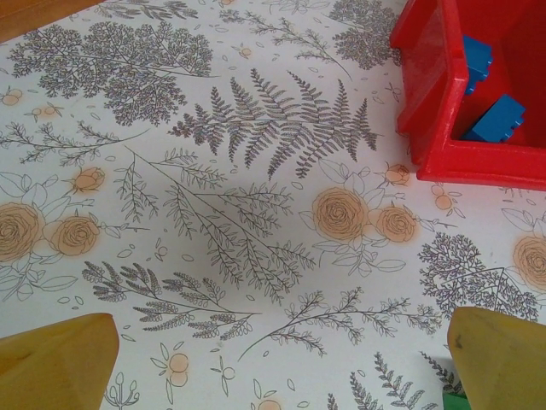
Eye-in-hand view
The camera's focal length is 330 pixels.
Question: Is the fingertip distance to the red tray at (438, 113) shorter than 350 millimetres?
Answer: yes

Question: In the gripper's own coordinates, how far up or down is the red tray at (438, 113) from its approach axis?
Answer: 35 millimetres up

